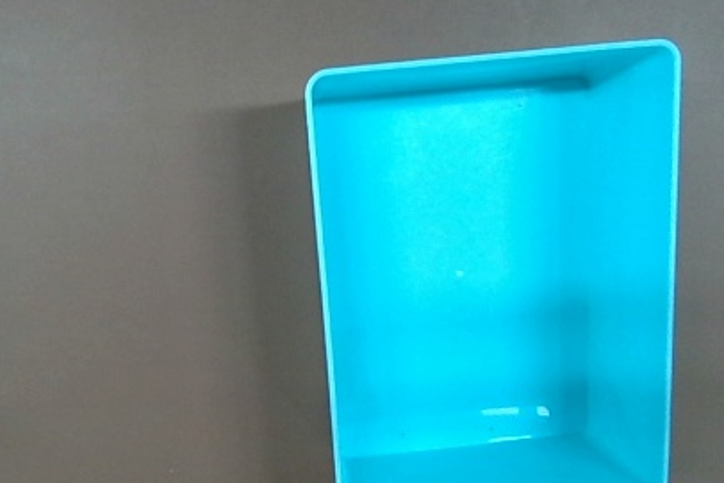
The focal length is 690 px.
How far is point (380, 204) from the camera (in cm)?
54.9
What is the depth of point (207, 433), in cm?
58.5
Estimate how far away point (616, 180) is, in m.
0.546
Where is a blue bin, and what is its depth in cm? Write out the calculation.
Location: (498, 189)
Edge pixels: (323, 300), (673, 272)
Apparent size = sqrt((673 - 323)^2 + (300 - 272)^2) = 351 px
Real size ≈ 25.8 cm
Distance from the camera = focal length * real size / apparent size = 690 * 25.8 / 351 = 50.7 cm
